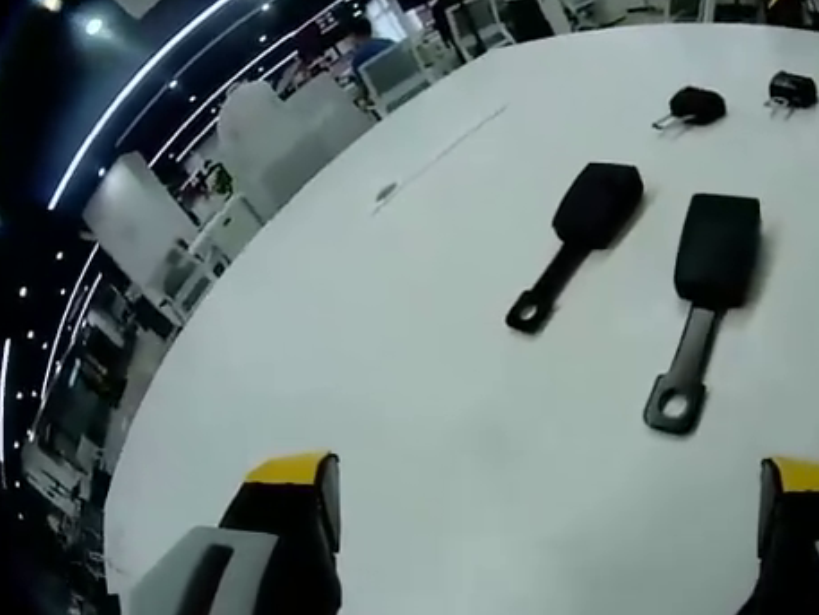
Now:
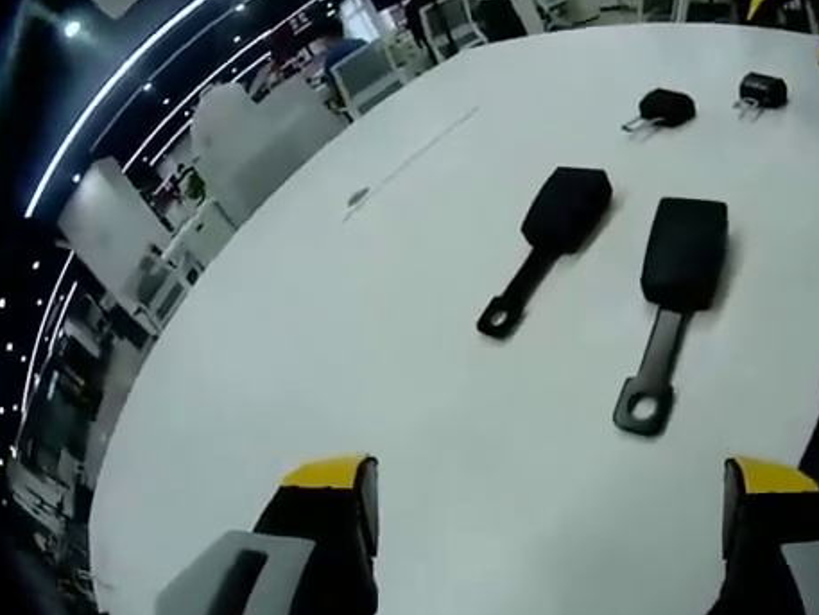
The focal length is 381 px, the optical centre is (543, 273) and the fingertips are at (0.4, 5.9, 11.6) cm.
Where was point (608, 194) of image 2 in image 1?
[639, 190]
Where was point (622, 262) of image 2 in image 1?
[654, 258]
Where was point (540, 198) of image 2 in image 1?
[570, 193]
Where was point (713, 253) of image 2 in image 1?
[746, 250]
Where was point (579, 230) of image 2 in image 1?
[610, 225]
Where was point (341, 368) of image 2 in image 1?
[365, 361]
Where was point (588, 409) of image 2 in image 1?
[620, 406]
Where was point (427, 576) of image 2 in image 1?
[445, 574]
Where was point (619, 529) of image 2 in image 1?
[647, 530]
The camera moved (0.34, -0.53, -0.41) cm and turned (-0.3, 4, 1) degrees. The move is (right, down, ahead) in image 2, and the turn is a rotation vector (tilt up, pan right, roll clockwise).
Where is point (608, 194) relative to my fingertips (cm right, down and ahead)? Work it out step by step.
Match in image 1: (639, 190)
Lens distortion: small
With the camera's turn undone = (639, 190) rotated by (0.3, -4, -1) degrees = (610, 188)
Disparity in y = 188 − 194 = -6 px, too small to triangulate
Estimated depth ≈ 30.1 cm
Right of the camera ≈ 5.3 cm
Down from the camera ≈ -6.4 cm
Offset = (right, down, depth) − fingertips = (5.3, -6.4, 30.1) − (0.4, 5.9, 11.6) = (4.9, -12.3, 18.5) cm
If I closed now, would that point be between the fingertips? no
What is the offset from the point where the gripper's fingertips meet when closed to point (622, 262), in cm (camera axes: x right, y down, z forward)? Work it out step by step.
Match in image 1: (654, 258)
Lens distortion: small
With the camera's turn undone = (654, 258) rotated by (0.3, -4, -1) degrees = (625, 255)
Disparity in y = 255 − 262 = -7 px, too small to triangulate
Estimated depth ≈ 26.2 cm
Right of the camera = (x − centre x) × depth / focal length = (622 − 543) × 26.2 / 381 = 5.4 cm
Down from the camera = (y − centre y) × depth / focal length = (262 − 273) × 26.2 / 381 = -0.8 cm
Offset = (right, down, depth) − fingertips = (5.4, -0.8, 26.2) − (0.4, 5.9, 11.6) = (5.0, -6.7, 14.6) cm
If I closed now, would that point be between the fingertips? no
